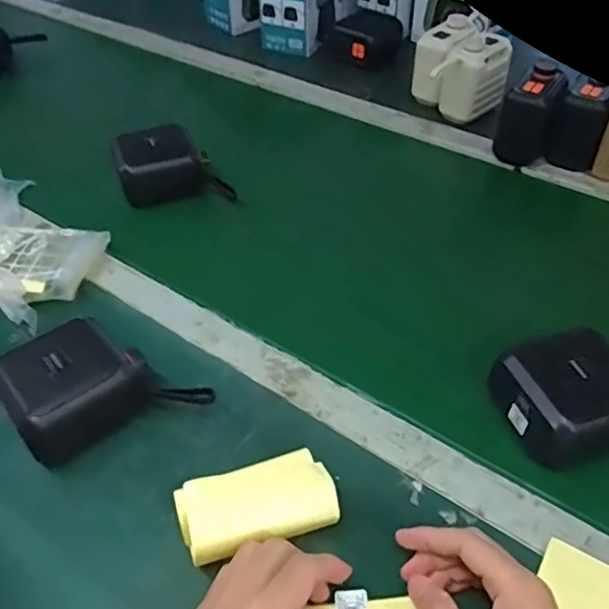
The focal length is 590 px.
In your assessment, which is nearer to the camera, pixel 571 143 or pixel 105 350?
pixel 105 350

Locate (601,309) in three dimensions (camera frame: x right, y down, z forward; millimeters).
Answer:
(397, 6, 791)

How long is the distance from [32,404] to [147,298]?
0.17m

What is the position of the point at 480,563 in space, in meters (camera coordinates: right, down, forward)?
(0.098, 0.145, 0.330)

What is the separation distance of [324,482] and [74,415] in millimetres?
185

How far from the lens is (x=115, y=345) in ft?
1.55

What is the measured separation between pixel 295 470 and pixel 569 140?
1.720ft

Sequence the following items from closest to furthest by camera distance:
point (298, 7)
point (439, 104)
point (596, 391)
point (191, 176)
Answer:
point (596, 391)
point (191, 176)
point (439, 104)
point (298, 7)

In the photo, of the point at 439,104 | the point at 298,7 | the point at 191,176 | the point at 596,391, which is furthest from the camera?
the point at 298,7

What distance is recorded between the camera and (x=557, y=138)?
696 millimetres

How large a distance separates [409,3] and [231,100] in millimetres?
349

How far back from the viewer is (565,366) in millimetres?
438

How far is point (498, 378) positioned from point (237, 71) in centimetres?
66.6

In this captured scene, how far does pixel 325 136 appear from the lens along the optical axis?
111.5cm

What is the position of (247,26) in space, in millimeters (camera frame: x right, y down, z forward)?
(-99, -480, 1023)

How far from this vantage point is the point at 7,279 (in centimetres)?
55.7

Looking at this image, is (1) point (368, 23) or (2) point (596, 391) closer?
(2) point (596, 391)

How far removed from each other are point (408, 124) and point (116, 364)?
545 mm

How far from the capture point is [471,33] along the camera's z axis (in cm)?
76.9

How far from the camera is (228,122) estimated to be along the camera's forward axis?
1.09 metres

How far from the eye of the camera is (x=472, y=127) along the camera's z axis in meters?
0.80

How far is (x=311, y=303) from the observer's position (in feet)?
2.98
